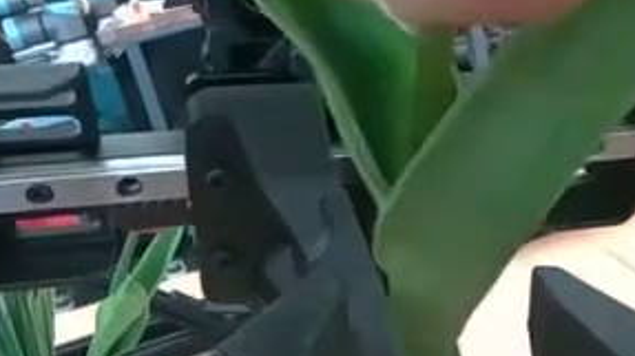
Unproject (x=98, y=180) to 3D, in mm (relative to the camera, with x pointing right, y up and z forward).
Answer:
(-53, 0, 180)

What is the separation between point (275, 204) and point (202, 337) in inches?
22.92

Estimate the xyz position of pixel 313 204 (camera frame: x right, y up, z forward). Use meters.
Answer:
(-0.001, -0.006, 0.152)

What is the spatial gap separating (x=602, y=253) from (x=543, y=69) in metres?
0.637

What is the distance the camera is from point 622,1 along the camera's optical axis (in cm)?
8.4

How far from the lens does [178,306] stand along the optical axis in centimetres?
71.0

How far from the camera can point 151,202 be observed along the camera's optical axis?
188 mm

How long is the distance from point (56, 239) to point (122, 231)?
0.017m

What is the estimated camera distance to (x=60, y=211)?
184mm

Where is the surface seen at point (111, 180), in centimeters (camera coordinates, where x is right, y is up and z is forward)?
(-5.0, 0.0, 18.0)

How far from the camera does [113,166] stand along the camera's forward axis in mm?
181

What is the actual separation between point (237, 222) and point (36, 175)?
0.052 m

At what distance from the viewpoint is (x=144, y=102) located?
8.575 ft

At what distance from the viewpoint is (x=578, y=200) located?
8.29 inches

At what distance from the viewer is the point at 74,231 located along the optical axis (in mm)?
195

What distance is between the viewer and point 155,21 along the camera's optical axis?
257.3cm

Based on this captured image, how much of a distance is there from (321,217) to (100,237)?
76 millimetres
